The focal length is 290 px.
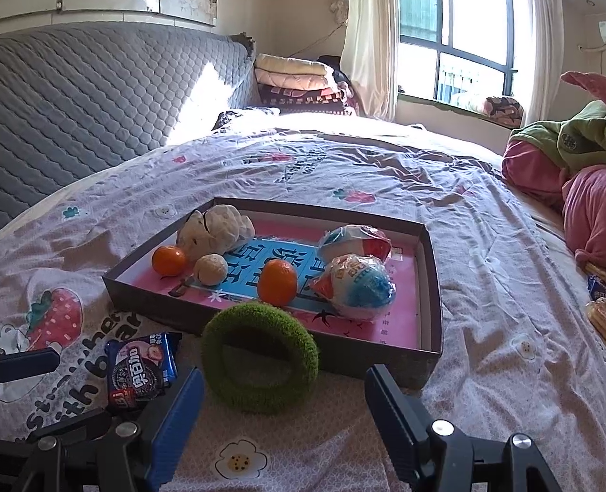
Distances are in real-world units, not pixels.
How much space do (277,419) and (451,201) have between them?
517mm

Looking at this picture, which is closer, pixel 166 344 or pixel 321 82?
pixel 166 344

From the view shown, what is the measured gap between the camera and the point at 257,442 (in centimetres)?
14.9

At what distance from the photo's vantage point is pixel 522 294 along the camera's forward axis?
289 mm

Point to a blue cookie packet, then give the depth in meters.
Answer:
(141, 373), 0.166 meters

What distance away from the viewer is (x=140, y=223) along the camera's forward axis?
39.1 centimetres

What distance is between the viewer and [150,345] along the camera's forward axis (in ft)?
0.605

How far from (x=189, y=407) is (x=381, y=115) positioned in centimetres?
272.3

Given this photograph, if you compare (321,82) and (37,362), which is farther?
(321,82)

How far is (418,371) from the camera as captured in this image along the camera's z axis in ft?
0.576

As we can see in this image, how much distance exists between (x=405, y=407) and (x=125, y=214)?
479mm

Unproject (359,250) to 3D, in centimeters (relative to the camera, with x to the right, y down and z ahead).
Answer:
(5.1, 0.4, 26.5)

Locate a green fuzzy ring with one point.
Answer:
[261, 355]

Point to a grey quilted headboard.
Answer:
[26, 117]

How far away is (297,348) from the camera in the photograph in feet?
0.542

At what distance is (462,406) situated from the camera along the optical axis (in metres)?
0.165

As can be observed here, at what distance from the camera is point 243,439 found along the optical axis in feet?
0.495

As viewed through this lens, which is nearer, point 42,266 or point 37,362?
point 37,362

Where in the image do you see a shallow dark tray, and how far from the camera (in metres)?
(430, 264), 0.283 metres

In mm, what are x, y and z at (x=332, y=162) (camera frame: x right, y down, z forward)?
(69, -198, 674)

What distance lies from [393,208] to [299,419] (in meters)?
0.396
